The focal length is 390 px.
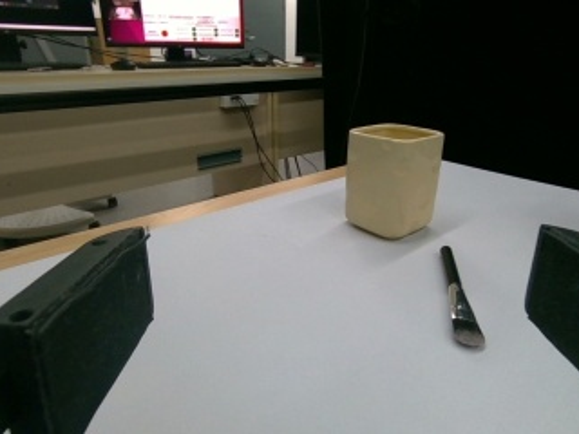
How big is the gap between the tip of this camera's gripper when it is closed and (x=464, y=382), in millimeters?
185

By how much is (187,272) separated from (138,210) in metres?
1.86

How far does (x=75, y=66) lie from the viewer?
147.7cm

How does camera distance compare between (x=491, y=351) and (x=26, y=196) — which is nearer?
(x=491, y=351)

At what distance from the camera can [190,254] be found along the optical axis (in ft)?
1.31

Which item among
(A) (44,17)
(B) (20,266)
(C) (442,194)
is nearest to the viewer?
(B) (20,266)

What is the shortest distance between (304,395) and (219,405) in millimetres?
50

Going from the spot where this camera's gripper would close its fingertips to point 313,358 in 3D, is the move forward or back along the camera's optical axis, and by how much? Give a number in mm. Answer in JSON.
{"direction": "forward", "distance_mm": 148}

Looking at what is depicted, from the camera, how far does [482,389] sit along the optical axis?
0.23 m

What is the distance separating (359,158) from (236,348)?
23.5 centimetres

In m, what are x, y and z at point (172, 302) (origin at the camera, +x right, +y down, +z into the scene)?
(-0.095, 0.070, 0.321)

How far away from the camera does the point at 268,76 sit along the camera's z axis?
56.75 inches

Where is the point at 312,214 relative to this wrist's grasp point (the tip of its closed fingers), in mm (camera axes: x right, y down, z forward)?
(17, -11, 378)

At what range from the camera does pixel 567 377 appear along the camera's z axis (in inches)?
9.56

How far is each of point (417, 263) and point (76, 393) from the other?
0.35 metres

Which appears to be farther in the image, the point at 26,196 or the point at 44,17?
the point at 44,17

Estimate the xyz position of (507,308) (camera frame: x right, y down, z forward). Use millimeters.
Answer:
(175, 73, 310)

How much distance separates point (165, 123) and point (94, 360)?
5.016 ft

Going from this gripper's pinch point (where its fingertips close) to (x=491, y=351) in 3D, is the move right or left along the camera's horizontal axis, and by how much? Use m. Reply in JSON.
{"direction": "right", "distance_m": 0.127}

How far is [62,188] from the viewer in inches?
53.19

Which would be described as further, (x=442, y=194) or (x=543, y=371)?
(x=442, y=194)

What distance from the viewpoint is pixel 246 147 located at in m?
1.73

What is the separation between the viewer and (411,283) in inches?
13.57

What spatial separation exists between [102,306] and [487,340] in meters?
0.28

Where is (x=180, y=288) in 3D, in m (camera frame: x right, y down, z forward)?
(-0.095, 0.062, 0.341)

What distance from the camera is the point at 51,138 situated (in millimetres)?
1269

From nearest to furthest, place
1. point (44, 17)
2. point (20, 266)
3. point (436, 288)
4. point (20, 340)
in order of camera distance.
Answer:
point (20, 340)
point (436, 288)
point (20, 266)
point (44, 17)
